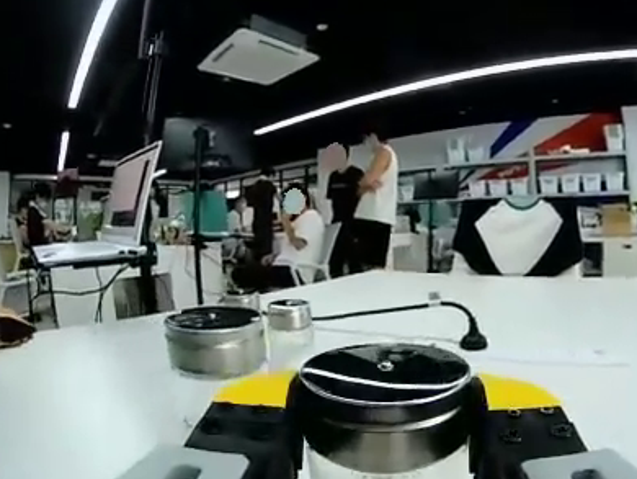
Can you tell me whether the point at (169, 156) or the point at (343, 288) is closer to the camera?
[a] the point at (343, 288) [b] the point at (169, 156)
[a]

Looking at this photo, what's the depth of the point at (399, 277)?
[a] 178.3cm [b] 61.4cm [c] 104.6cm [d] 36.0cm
[c]

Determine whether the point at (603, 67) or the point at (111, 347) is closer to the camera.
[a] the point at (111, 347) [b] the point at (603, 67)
[a]

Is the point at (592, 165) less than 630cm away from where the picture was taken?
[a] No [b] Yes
[b]

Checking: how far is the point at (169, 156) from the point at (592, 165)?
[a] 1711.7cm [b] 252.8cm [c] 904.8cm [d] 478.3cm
[d]

